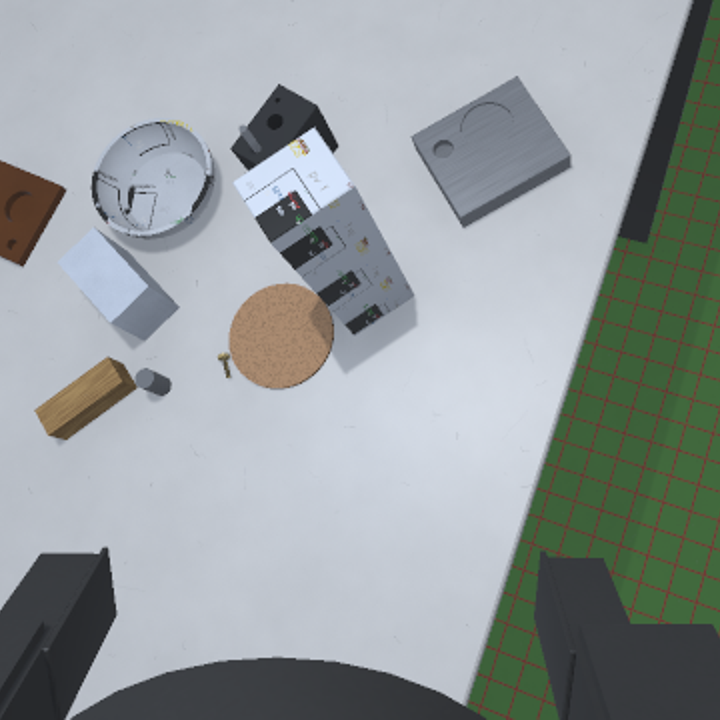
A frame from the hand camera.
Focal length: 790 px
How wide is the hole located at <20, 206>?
0.031 m

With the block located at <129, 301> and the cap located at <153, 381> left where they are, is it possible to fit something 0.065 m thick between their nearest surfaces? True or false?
False

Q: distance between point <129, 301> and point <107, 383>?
0.071 m

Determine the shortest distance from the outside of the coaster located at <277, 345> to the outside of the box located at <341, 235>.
0.006 m

